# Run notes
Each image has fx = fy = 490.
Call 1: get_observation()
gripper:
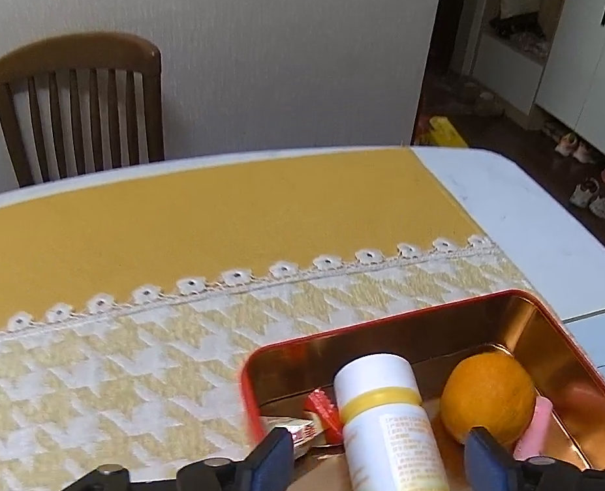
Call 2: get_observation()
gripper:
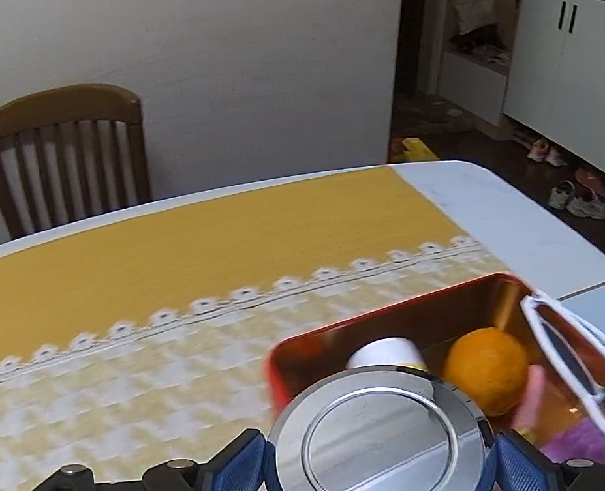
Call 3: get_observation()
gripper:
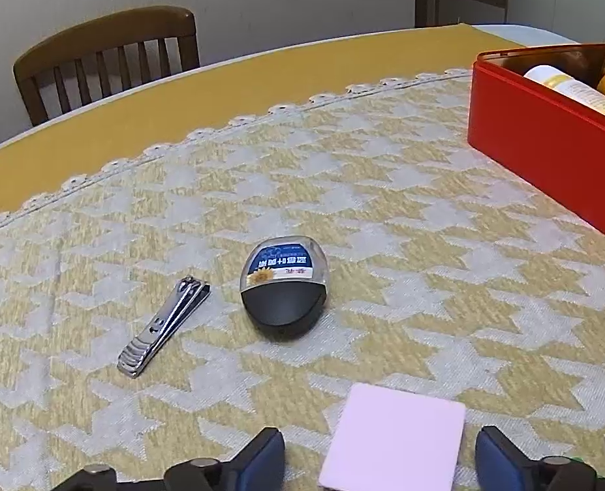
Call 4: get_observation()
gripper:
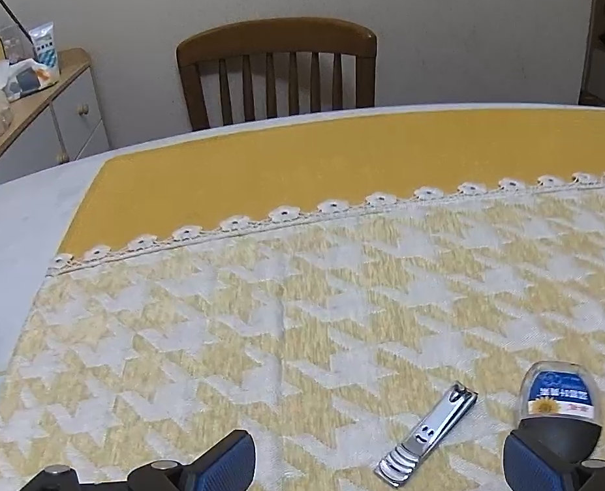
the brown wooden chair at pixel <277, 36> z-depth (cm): 98.5
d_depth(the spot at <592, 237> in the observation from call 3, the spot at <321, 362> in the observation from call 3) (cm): 4.1
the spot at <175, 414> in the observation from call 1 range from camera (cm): 27.6
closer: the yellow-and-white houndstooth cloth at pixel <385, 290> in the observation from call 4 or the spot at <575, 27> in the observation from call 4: yellow-and-white houndstooth cloth at pixel <385, 290> in the observation from call 4
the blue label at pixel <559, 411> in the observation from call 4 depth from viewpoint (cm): 17.2
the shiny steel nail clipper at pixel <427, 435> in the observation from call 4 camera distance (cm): 18.7
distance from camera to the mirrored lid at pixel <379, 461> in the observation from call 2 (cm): 13.2
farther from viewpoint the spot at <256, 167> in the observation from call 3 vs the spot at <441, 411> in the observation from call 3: spot at <256, 167> in the observation from call 3
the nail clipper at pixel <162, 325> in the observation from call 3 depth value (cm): 21.2
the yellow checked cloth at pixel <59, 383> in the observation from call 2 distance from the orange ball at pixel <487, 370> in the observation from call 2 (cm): 30.1
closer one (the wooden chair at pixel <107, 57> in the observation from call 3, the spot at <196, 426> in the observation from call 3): spot at <196, 426> in the observation from call 3
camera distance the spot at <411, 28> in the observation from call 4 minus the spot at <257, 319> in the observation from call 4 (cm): 82.7
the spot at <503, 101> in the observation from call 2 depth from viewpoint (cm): 246.1
